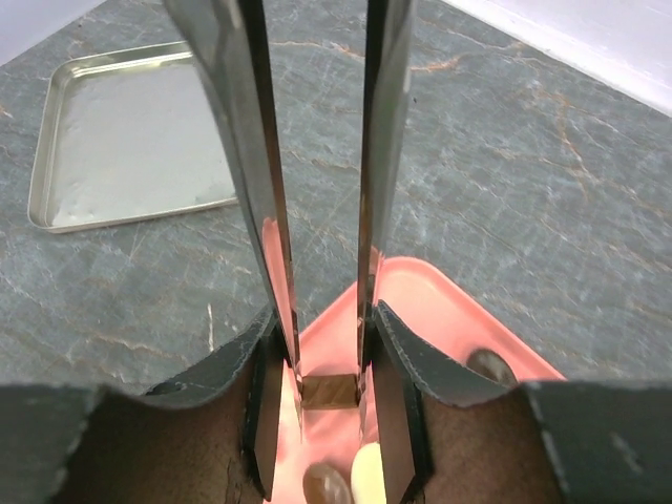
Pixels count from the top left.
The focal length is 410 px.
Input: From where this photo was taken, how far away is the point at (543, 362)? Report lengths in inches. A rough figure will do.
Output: About 10 inches.
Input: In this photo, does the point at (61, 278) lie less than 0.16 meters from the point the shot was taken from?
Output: No.
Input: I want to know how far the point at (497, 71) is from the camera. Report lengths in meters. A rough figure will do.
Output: Close to 0.37 meters.
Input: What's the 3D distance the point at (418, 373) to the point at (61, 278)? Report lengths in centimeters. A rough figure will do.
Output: I'd say 31 centimeters.
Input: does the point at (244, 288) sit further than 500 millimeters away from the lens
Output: No.
